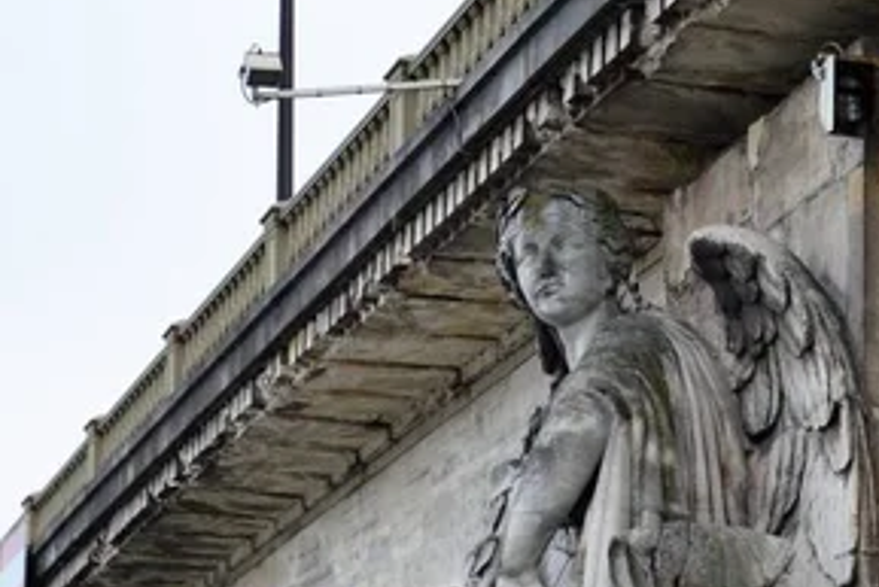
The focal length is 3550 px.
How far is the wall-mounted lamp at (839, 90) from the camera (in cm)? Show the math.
Endpoints: (837, 52), (837, 138)
Physical span ≈ 25.8 cm
Span in pixels = 138 − 52 = 86 px
Depth = focal length × physical span ÷ span in pixels = 3550 × 25.8 ÷ 86 = 1065.0 cm
